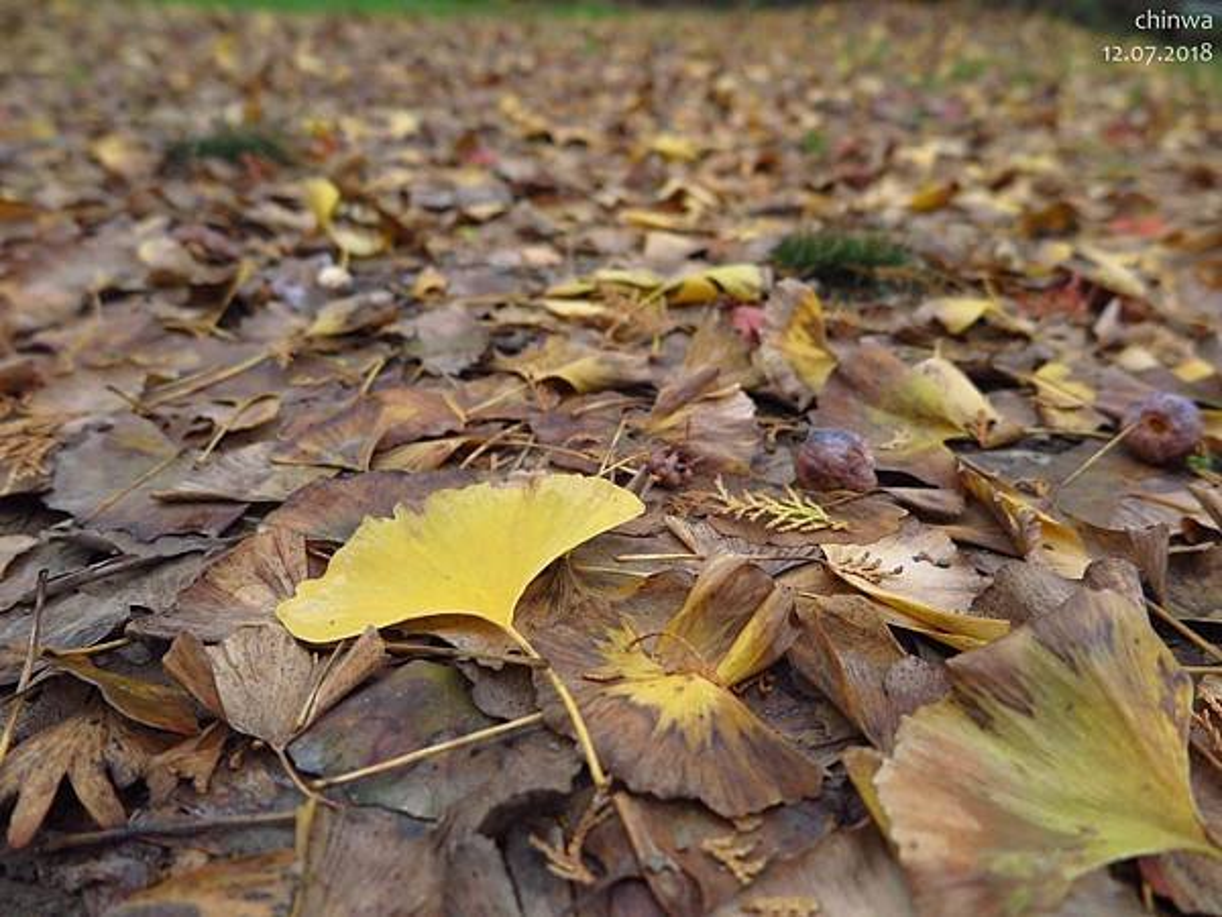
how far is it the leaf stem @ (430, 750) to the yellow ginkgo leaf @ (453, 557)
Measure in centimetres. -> About 4 cm apart.
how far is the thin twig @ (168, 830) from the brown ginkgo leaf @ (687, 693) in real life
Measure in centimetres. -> Straight line: 9 cm.
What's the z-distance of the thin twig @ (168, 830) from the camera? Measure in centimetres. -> Close to 24 cm.
